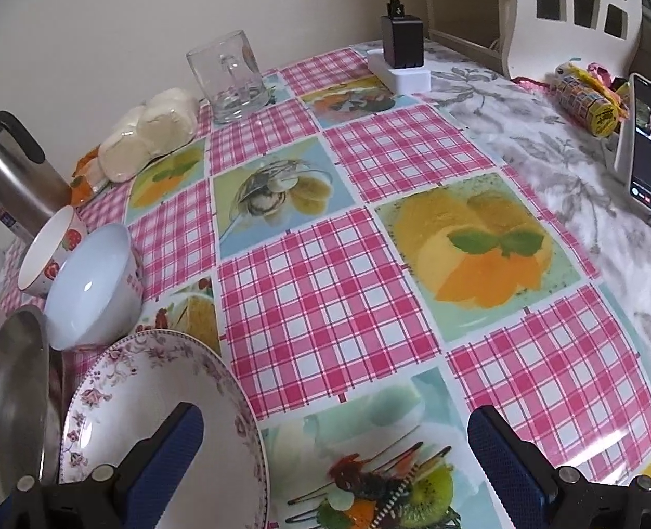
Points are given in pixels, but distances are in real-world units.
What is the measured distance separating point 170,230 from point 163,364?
144 mm

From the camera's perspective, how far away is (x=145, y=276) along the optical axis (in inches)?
10.23

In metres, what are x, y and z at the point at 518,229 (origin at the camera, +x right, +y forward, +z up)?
(0.137, 0.200, 0.030)

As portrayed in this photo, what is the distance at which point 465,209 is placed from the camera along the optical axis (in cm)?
21.9

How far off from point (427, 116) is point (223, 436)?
1.098 feet

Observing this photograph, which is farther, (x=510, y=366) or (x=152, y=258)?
(x=152, y=258)

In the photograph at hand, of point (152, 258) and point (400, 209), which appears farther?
point (152, 258)

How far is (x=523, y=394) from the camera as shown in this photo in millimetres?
138

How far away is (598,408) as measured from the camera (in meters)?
0.118

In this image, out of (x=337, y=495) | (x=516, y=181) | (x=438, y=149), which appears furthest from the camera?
(x=438, y=149)

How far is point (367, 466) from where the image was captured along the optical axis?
0.138 metres

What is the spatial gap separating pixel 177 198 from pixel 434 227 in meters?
0.258

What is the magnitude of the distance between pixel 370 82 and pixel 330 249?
285 millimetres

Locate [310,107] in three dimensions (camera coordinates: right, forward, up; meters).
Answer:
(-0.019, 0.354, 0.191)

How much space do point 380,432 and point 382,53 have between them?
439mm

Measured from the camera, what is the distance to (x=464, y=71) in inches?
14.33

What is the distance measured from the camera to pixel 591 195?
0.202 metres

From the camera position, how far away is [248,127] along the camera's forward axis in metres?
0.361

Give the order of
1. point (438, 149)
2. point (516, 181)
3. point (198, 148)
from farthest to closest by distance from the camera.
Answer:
point (198, 148) → point (438, 149) → point (516, 181)

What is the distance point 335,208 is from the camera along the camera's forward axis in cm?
24.6

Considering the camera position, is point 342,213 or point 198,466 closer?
point 198,466

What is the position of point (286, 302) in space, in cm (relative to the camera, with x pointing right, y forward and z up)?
(-2.5, 20.7, -2.5)

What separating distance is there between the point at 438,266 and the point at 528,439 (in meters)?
0.119
